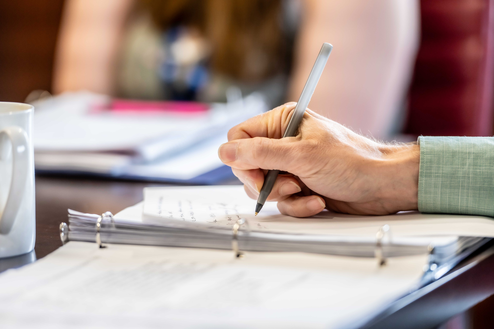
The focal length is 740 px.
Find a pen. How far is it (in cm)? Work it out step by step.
Location: (297, 118)
Opposite edges: (255, 214), (328, 44)
Apparent size = √((328 − 255)² + (214 − 44)²) = 185 px
Actual size ≈ 14.2 cm
Distance = focal length × actual size / apparent size = 740 × 14.2 / 185 = 56.8 cm
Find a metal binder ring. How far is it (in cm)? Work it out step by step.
Location: (380, 245)
Opposite edges: (379, 266), (382, 226)
Apparent size = √((382 − 379)² + (266 − 226)²) = 40 px
Actual size ≈ 2.5 cm
Distance = focal length × actual size / apparent size = 740 × 2.5 / 40 = 46.2 cm
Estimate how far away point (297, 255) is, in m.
0.473
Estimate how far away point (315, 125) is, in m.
0.557
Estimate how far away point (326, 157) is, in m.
0.537
